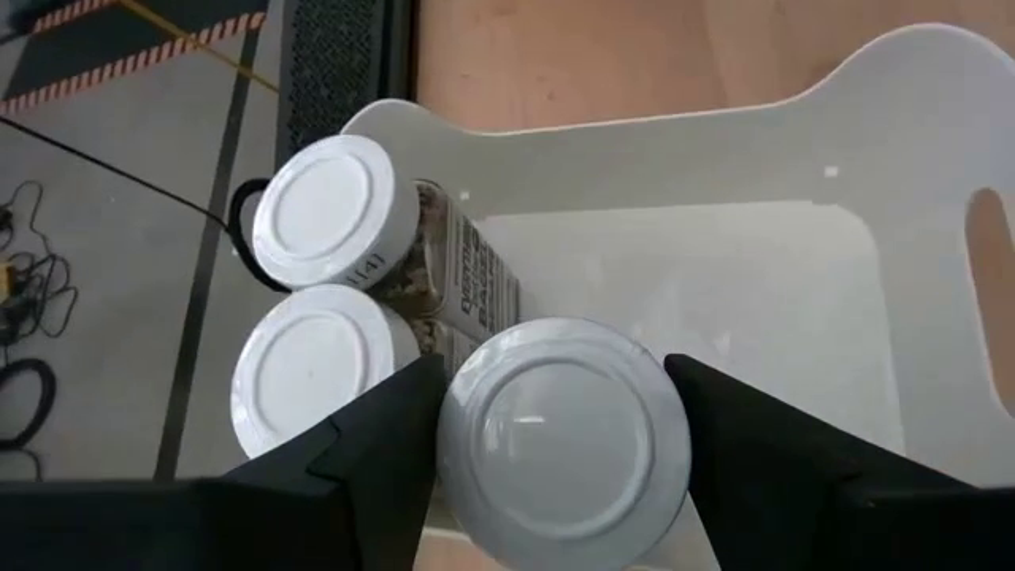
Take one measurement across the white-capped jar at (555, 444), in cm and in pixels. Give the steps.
Actual size ≈ 4.2 cm
Edge pixels: (436, 444), (690, 444)
Size in the image = 690 - 436 = 254 px
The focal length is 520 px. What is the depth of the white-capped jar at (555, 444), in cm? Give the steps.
Depth = focal length * actual size / size in the image = 520 * 4.2 / 254 = 8.6 cm
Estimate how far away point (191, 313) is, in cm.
147.6
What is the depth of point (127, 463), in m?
1.36
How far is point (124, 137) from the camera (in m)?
1.92
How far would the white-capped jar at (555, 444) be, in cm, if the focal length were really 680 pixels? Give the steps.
Depth = focal length * actual size / size in the image = 680 * 4.2 / 254 = 11.2 cm
